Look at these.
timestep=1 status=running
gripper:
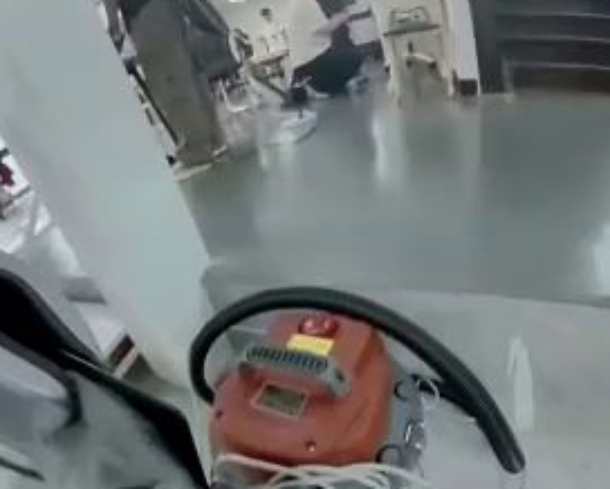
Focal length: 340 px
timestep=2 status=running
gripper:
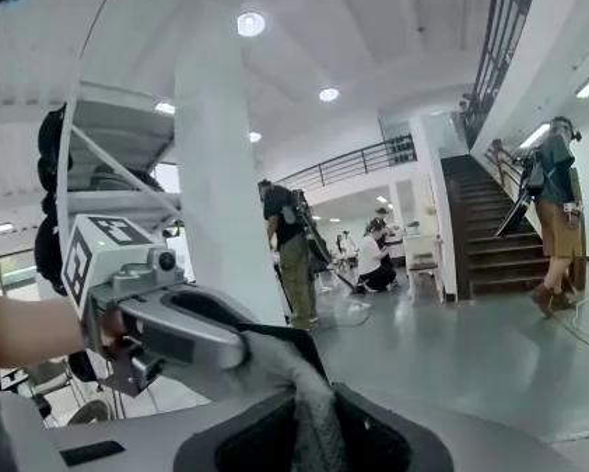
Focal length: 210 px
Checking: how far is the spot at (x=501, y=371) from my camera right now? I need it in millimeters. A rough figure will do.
632 mm
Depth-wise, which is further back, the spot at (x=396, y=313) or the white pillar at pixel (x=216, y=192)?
the spot at (x=396, y=313)
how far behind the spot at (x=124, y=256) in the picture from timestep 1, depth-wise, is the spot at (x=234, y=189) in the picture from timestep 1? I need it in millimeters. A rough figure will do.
776 mm
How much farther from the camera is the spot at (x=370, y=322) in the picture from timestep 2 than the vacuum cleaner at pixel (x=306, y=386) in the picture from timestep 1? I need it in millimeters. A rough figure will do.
1420 mm
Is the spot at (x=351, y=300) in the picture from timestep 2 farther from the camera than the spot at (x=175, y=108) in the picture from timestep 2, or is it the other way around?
the spot at (x=351, y=300) in the picture from timestep 2
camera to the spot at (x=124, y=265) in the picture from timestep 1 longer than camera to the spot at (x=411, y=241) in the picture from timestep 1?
no
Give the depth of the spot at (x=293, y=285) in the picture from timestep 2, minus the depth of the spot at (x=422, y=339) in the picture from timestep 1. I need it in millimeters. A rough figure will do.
1527 mm
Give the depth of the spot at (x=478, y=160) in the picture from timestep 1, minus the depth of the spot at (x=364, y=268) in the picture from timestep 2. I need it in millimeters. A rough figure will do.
-1736 mm
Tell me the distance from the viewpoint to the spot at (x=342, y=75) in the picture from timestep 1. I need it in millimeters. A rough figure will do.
2802 mm
